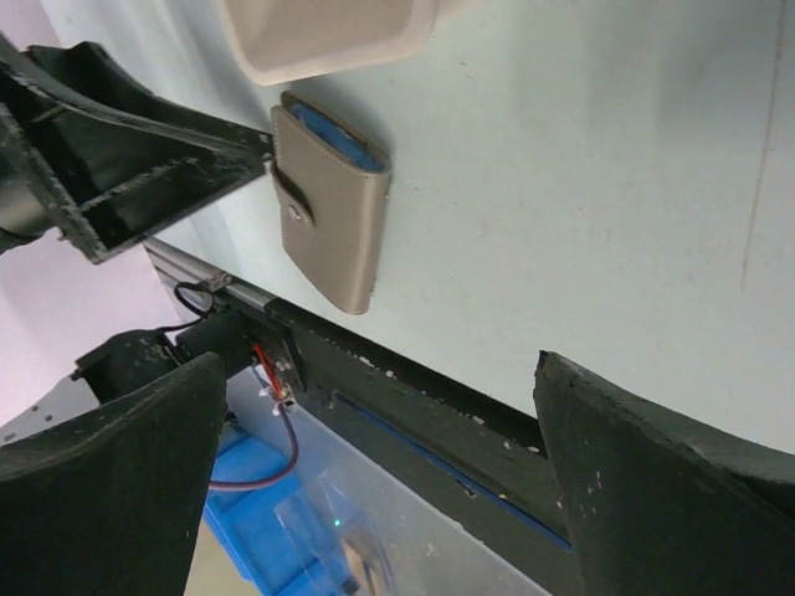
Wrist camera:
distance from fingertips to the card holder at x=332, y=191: 13.3 cm
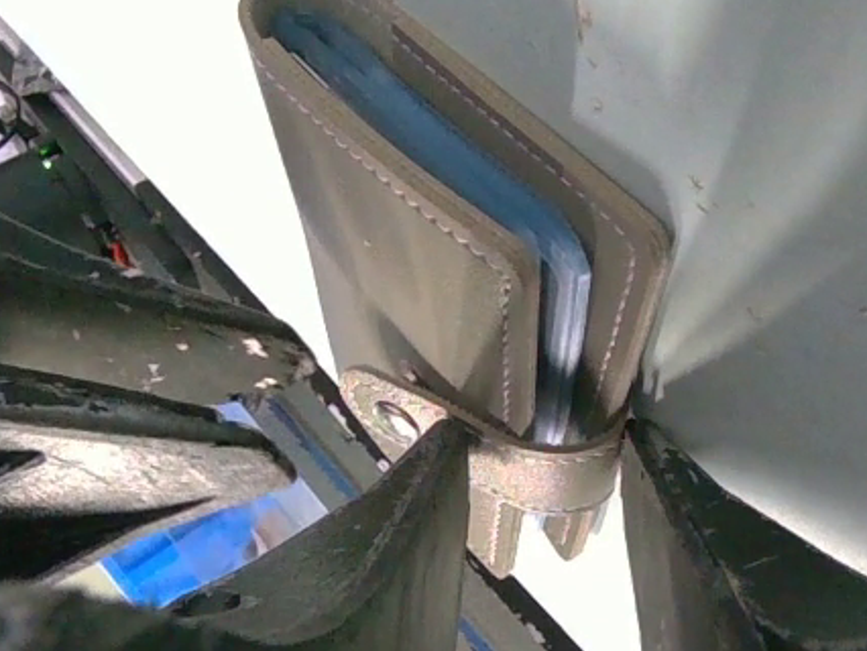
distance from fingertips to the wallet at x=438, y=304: 3.3 cm
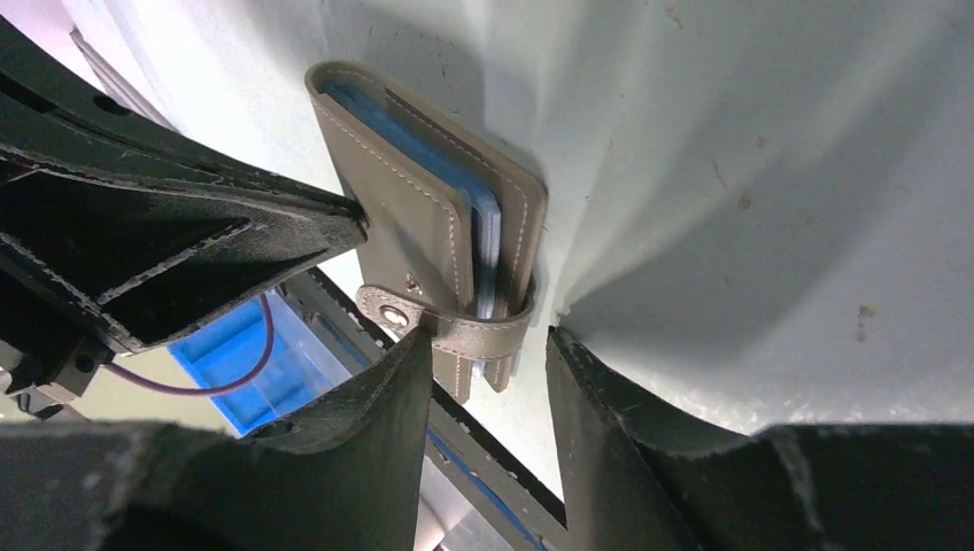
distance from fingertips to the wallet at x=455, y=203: 4.9 cm
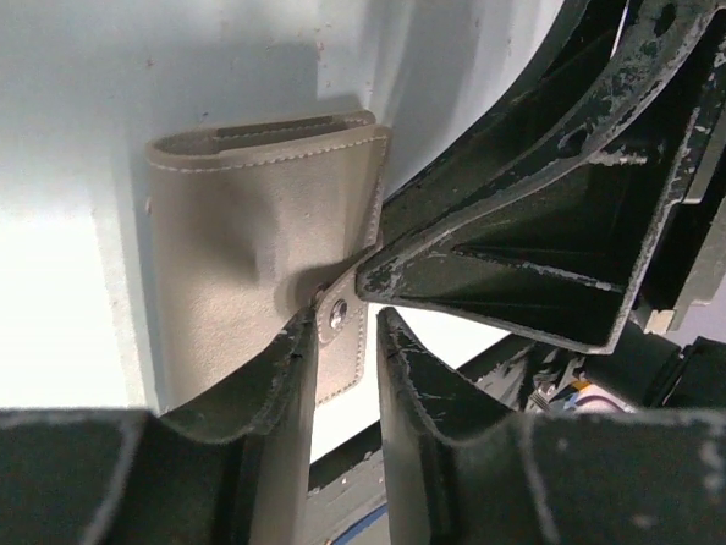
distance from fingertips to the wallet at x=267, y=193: 4.2 cm
